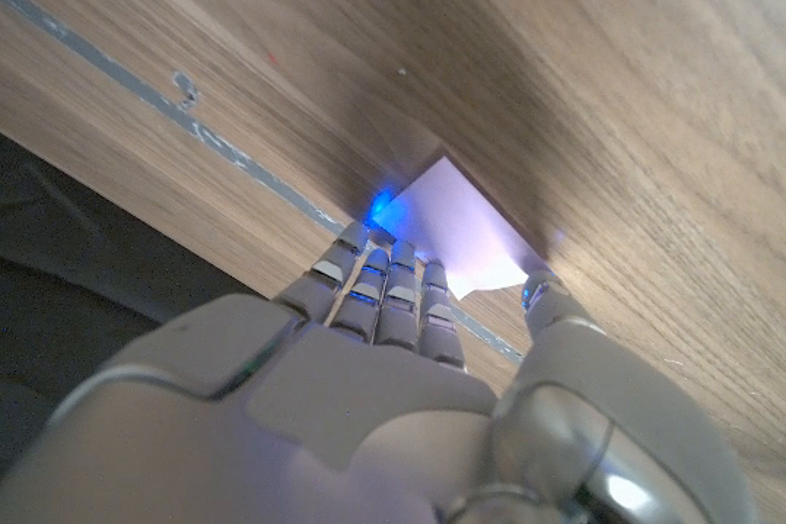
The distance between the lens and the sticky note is 0.156 meters.
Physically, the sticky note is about 0.071 meters in length.
